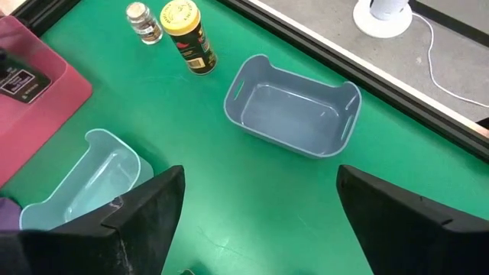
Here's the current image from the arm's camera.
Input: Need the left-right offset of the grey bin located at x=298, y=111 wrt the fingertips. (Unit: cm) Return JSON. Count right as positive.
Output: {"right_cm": 6.8}
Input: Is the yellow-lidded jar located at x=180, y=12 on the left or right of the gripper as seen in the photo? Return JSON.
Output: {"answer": "left"}
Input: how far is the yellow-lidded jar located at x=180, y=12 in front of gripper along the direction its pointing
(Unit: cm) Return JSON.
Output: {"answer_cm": 24.6}
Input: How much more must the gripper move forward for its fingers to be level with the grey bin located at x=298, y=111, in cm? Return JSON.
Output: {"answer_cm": 25.2}
